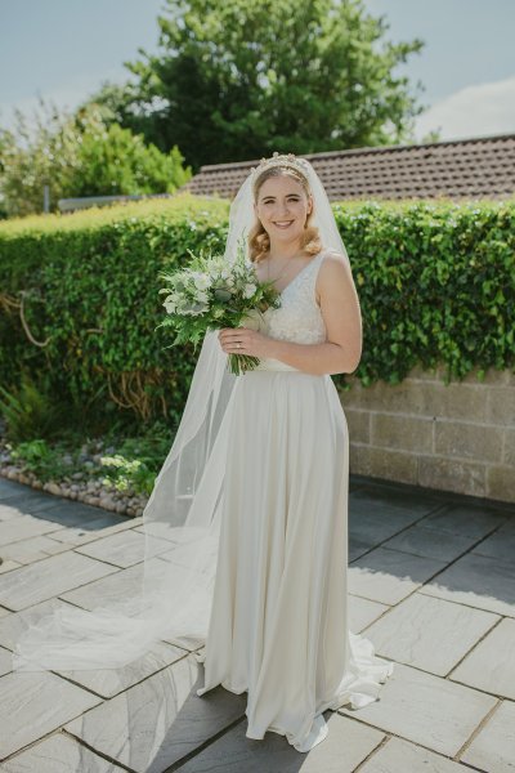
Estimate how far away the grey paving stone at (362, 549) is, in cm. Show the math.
Opposite edges: (351, 535), (351, 563)
Physical size ≈ 19.0 cm
Size in pixels = 563 - 535 = 28 px
Focal length ≈ 680 px
Depth = focal length · physical size / size in pixels = 680 · 19.0 / 28 = 461.4 cm
